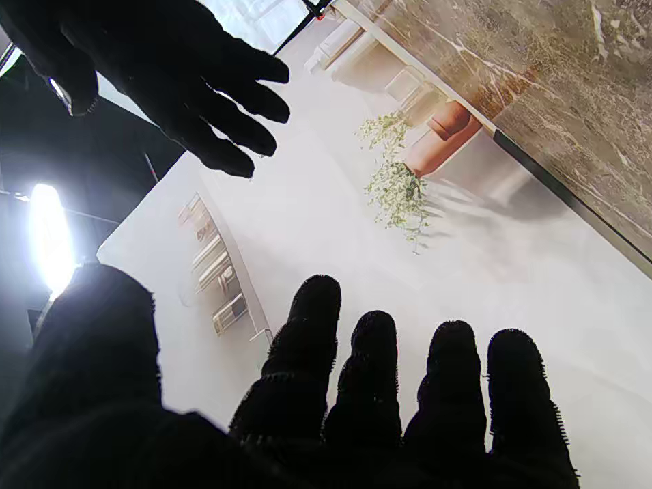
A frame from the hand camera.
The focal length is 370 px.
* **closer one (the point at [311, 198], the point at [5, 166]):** The point at [311, 198].
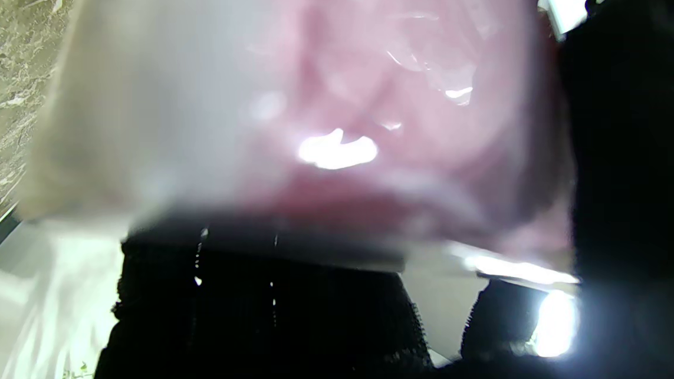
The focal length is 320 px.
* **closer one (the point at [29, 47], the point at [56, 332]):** The point at [29, 47].
